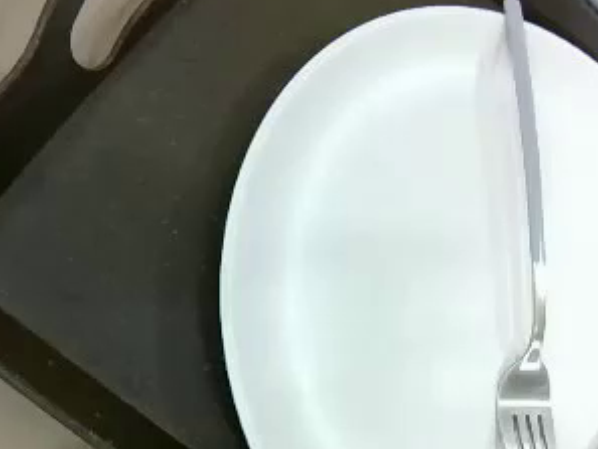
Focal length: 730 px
Is the spot at pixel column 268, row 256 more than 40 centimetres from where the picture was taken? (yes/no)
=> No.
Are the camera and the spot at pixel column 214, row 105 separated by more than 42 centimetres? (yes/no)
=> No.
closer one? the spot at pixel column 147, row 399 / the spot at pixel column 230, row 29
=> spot at pixel column 147, row 399
What's the distance to the spot at pixel column 562, row 248 from the camera position (cm)? No need to be exact. Leave out the unit.
=> 32
depth from camera for the spot at pixel column 319, row 156
[cm] No need to be exact. Leave out the unit.
=> 27
